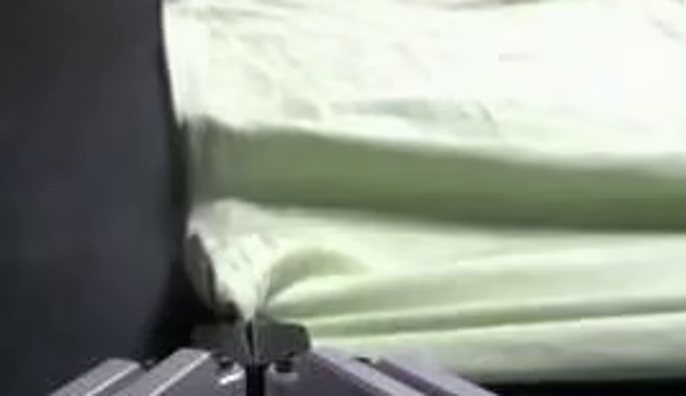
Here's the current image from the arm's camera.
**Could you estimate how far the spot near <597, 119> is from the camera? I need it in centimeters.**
35.9cm

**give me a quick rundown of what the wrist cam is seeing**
A pale green-white cloth with folds running across it fills most of the view, against a dark area on the left. The gripper's jaws are at the bottom, right at a bunched-up corner of the cloth. The image is fairly blurry and the cloth is bright in places.

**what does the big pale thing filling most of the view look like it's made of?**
It looks like a soft, thin cloth.

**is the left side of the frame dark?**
Yes, the left side is a dark, nearly black area.

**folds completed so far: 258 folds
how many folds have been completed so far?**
258 folds have been completed so far.

